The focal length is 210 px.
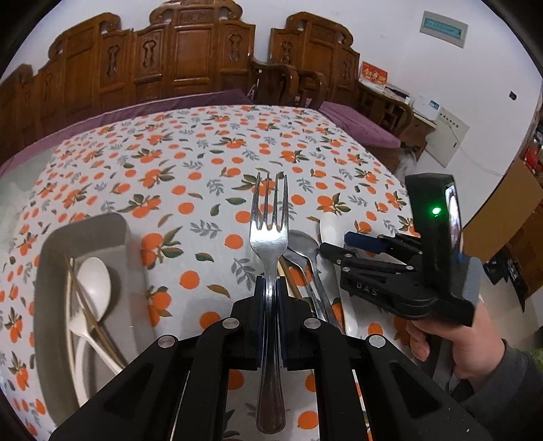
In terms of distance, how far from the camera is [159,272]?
0.639 ft

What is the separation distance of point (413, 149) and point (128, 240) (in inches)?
72.87

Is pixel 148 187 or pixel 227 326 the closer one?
pixel 227 326

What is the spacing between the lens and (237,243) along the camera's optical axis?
23.6 cm

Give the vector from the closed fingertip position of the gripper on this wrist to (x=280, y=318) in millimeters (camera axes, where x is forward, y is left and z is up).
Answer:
(-42, -4, -5)

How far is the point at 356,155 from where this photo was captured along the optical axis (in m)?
0.45

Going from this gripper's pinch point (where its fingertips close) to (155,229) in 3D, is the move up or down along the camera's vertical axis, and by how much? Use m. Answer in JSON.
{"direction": "up", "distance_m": 0.037}

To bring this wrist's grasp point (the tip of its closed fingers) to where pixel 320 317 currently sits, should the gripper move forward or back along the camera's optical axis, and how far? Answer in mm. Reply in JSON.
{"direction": "forward", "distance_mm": 62}

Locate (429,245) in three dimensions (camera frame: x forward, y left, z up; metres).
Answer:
(0.113, -0.109, -0.010)

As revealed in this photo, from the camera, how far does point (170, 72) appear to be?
0.78 meters

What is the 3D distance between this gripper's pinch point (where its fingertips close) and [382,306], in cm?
9.1

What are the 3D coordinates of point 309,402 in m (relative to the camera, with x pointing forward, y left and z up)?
(0.138, -0.034, -0.154)

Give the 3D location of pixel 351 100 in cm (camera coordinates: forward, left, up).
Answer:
(124.6, -59.3, 96.9)

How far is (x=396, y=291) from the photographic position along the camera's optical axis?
0.13 metres

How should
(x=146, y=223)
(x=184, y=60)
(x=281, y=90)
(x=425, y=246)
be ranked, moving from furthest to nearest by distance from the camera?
(x=184, y=60)
(x=281, y=90)
(x=146, y=223)
(x=425, y=246)

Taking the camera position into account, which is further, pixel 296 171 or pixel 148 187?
pixel 296 171

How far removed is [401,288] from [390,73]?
6.402ft

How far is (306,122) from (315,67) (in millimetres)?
949

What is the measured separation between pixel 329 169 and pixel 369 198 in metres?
0.10

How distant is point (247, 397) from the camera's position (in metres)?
0.14

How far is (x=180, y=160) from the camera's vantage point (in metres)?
0.32

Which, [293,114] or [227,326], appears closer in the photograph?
[227,326]

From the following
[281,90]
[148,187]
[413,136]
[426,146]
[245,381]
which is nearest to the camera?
[245,381]

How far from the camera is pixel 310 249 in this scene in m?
0.24

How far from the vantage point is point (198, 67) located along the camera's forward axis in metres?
0.82

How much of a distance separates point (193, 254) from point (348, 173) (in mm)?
326

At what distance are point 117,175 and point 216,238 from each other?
22.3 cm
